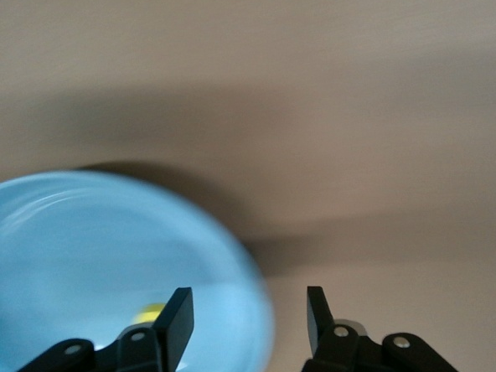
Question: With depth held fixed, what translation aligns the gripper with the blue plate @ column 100, row 252? Roughly is fine. Answer in a sentence.
Answer: That's 9 cm to the left and 1 cm up.

Question: Along the direction of approach, how far does the yellow letter @ column 149, row 312 lie ahead of the tips? Roughly is fine. Tell me briefly.
Answer: Still 5 cm.

Question: lateral/vertical alignment correction for the yellow letter @ column 149, row 312
Roughly is fine. Tell me briefly.
Answer: About 7 cm to the left and 3 cm down.

Question: In the direction the fingers point, how far is the blue plate @ column 100, row 252 ahead of the jaws? Roughly is fine. Tell me briefly.
Answer: Roughly 4 cm.

